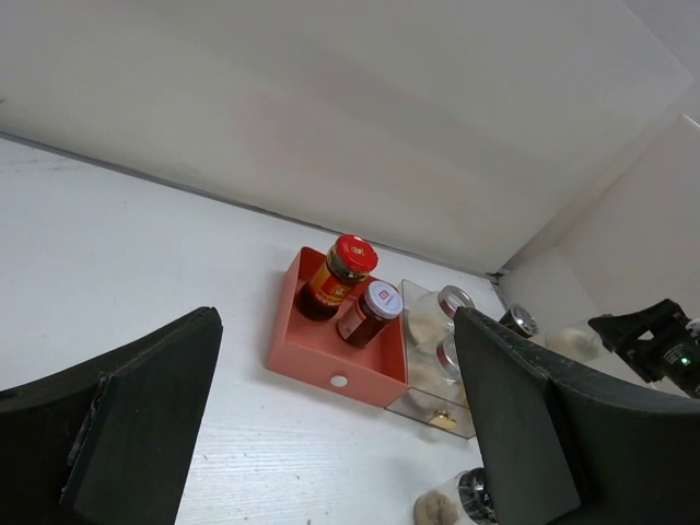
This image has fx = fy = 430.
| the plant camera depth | no plant visible |
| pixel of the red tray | (328, 366) |
